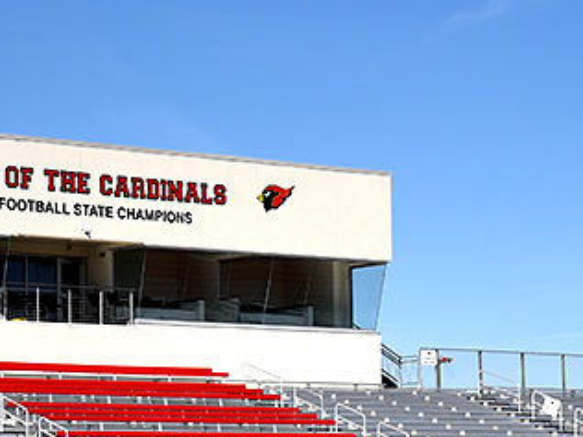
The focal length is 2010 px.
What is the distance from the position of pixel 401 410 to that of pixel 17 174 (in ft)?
30.8

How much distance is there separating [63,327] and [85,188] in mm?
2919

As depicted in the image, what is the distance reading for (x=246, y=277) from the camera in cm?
4461

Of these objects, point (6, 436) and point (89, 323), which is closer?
point (6, 436)

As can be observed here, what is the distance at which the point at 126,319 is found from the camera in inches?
1677

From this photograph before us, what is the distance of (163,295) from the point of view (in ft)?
142

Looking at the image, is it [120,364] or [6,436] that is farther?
[120,364]

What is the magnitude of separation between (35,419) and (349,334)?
11189mm

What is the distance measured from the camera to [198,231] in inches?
1706

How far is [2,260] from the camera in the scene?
4202 centimetres

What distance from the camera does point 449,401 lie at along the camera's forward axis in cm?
4459

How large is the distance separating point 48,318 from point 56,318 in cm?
17

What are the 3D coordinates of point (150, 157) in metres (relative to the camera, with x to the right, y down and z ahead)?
(-3.00, -1.29, 42.89)

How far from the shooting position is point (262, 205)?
44.4m

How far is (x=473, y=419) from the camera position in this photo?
140 ft

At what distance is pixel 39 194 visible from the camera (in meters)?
41.4

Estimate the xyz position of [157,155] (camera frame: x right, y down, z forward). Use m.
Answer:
(-2.85, -1.34, 43.05)

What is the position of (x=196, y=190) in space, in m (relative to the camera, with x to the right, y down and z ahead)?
(-2.05, -0.59, 43.46)

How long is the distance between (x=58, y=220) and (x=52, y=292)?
1.66 m

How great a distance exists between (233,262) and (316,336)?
2.49 metres
